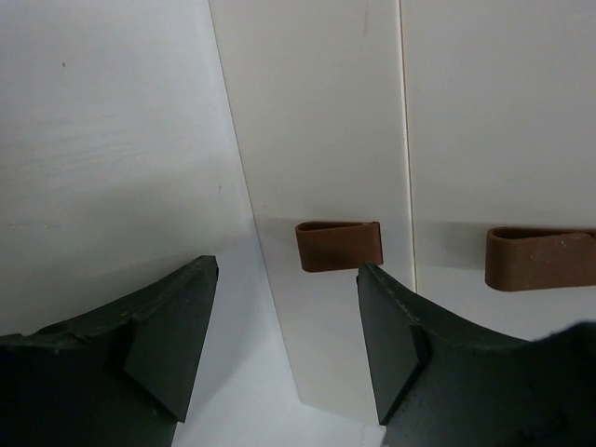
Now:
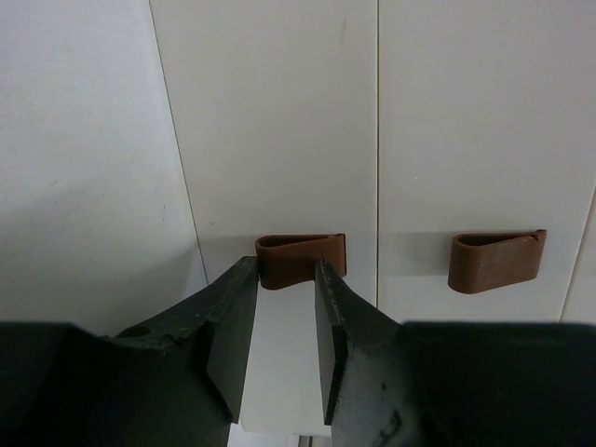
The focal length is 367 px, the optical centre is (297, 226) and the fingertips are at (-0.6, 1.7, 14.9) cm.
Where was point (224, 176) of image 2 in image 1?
[272, 164]
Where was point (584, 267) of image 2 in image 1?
out of view
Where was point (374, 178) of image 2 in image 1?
[405, 166]
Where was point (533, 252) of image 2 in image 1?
[590, 253]
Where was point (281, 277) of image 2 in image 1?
[320, 261]
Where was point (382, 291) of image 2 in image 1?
[420, 282]
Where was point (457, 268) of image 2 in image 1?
[493, 263]
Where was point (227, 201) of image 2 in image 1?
[276, 187]
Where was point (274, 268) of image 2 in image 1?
[311, 252]
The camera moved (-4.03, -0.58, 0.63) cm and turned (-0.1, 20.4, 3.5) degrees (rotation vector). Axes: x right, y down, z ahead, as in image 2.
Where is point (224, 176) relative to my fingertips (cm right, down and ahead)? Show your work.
In image 1: (272, 164)
Lens distortion: small
Corrected for the turn = (272, 164) rotated by (0.1, -20.4, -3.5) degrees = (127, 163)
Parallax in x = 127 − 224 = -97 px
Pixels from centre = 127 − 297 = -170 px
Depth = (focal length × move right − pixels from centre × move ahead) ÷ parallax = (367 × (-4.03) − (-170) × 0.63) ÷ (-97) = (-1479.01 − (-107.1)) ÷ (-97) = -1371.91 ÷ (-97) = 14.1 cm
Right of the camera = (x − centre x) × depth ÷ focal length = (224 − 297) × 14.1 ÷ 367 = -2.8 cm
Down from the camera = (y − centre y) × depth ÷ focal length = (176 − 226) × 14.1 ÷ 367 = -1.9 cm
Offset = (right, down, depth) − fingertips = (-2.8, -1.9, 14.1) − (-0.6, 1.7, 14.9) = (-2.2, -3.6, -0.8) cm
Would the fingertips close on that exact spot? no
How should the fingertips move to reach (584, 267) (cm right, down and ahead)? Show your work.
In image 1: out of view, so can't triangulate
Depth ≈ 14.8 cm
Right of the camera = (x − centre x) × depth ÷ focal length = (584 − 297) × 14.8 ÷ 367 = 11.6 cm
Down from the camera = (y − centre y) × depth ÷ focal length = (267 − 226) × 14.8 ÷ 367 = 1.7 cm
Offset = (right, down, depth) − fingertips = (11.6, 1.7, 14.8) − (-0.6, 1.7, 14.9) = (12.2, 0.0, -0.1) cm
Would the fingertips close on that exact spot? no
